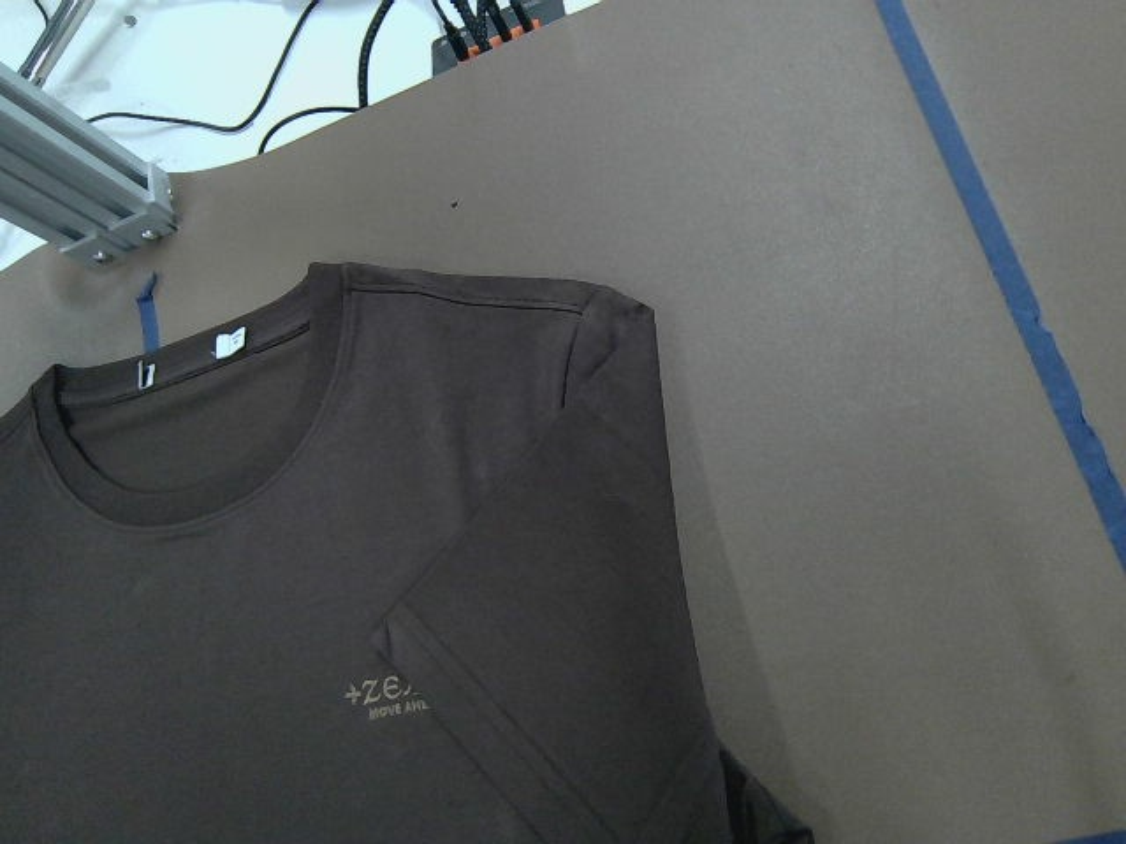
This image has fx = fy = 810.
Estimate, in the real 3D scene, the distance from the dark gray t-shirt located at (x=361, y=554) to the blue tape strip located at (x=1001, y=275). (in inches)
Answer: Around 11.5in, point to point.
